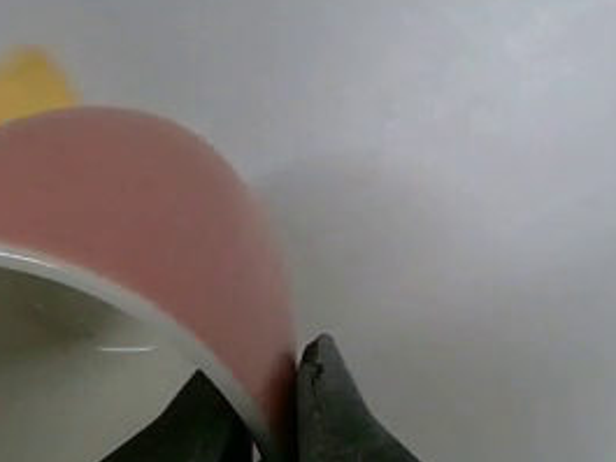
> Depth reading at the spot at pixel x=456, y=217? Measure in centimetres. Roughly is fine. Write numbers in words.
Thirty-one centimetres.
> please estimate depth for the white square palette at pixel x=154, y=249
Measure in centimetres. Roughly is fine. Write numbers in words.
No white square palette in this image.
